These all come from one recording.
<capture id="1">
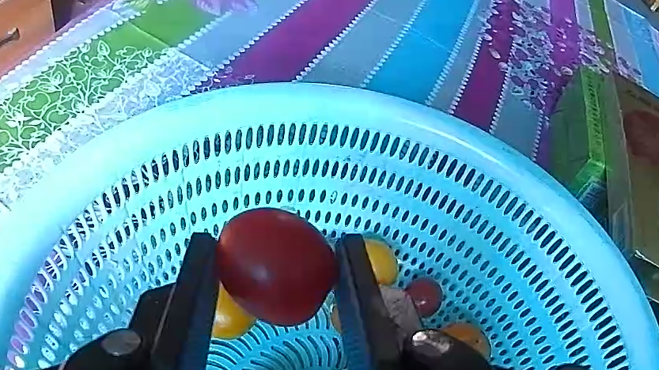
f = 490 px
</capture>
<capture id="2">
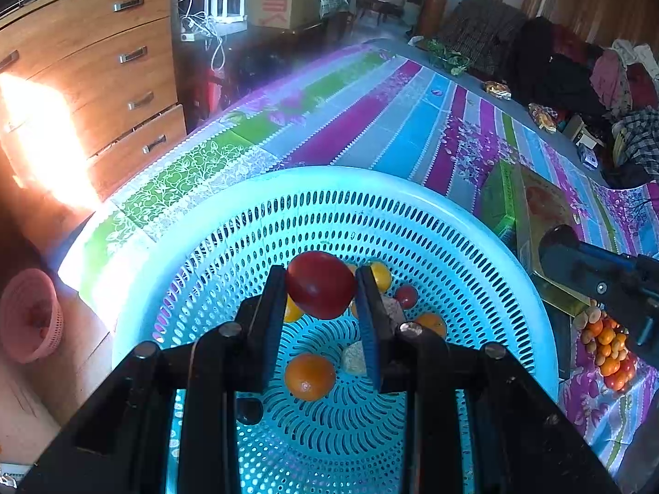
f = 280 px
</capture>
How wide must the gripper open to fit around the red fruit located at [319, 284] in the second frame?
29 millimetres
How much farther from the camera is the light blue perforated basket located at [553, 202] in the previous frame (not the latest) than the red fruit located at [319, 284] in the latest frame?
156 millimetres
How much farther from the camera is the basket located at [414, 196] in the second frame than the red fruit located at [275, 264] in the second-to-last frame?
174 millimetres
